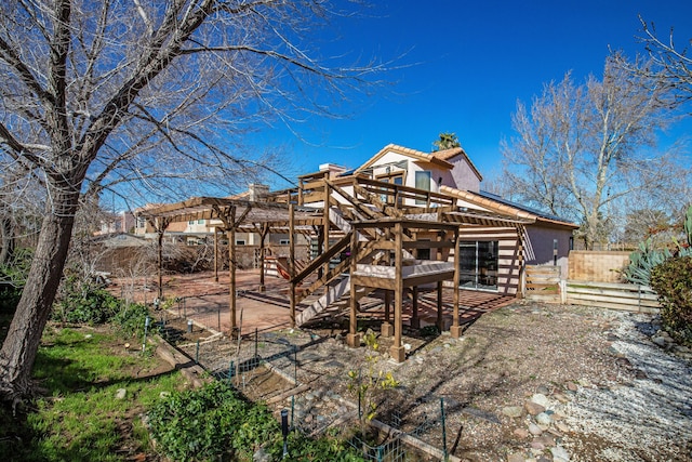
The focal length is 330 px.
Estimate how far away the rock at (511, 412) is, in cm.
400.8
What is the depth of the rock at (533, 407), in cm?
408.0
